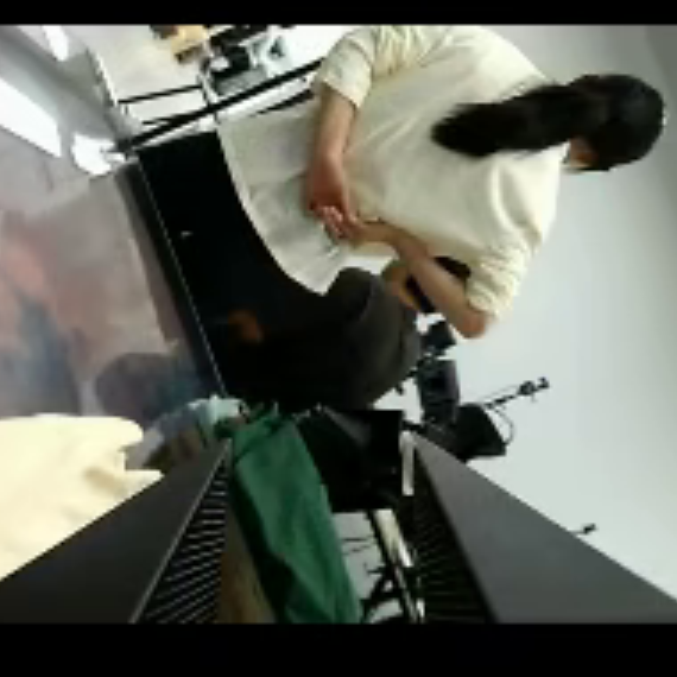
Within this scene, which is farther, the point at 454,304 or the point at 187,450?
the point at 454,304

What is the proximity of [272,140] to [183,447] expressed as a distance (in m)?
0.771

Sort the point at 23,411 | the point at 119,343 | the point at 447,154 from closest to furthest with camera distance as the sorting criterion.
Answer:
1. the point at 23,411
2. the point at 119,343
3. the point at 447,154

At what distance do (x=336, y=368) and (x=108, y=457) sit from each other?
1159 millimetres

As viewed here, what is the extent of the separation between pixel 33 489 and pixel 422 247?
108.3 cm

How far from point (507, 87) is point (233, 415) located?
2.543ft

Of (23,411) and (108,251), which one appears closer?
(23,411)

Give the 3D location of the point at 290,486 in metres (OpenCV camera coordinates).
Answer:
(-0.059, 0.182, 1.052)

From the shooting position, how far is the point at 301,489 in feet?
3.475

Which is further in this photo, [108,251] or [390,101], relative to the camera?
[390,101]

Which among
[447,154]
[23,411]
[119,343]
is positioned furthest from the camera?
[447,154]

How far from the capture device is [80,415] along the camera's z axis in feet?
2.316

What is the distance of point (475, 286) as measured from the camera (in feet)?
5.068

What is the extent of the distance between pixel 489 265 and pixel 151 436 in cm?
83.4

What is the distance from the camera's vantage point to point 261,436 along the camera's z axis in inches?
41.27

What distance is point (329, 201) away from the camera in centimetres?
150.1

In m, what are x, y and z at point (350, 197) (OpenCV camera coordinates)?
(0.022, -0.253, 1.538)

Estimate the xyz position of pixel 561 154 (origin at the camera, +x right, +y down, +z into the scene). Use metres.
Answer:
(0.392, -0.324, 1.520)

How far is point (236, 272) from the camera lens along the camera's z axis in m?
1.676

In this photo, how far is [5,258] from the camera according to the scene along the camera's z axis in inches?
26.37

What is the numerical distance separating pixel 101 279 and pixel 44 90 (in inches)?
8.97

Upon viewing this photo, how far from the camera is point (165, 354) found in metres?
1.024

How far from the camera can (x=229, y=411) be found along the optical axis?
111.4 cm
